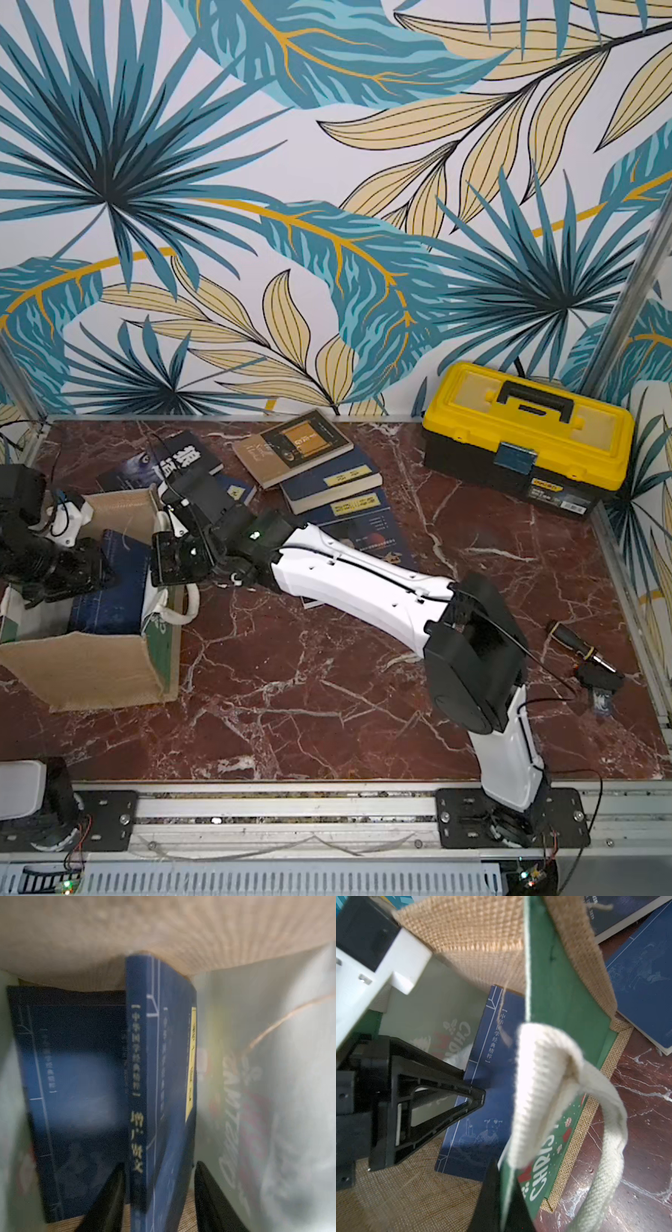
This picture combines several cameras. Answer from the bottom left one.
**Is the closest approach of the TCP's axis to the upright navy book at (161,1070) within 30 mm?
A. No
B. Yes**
A

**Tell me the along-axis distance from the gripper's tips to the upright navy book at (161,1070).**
0.006 m

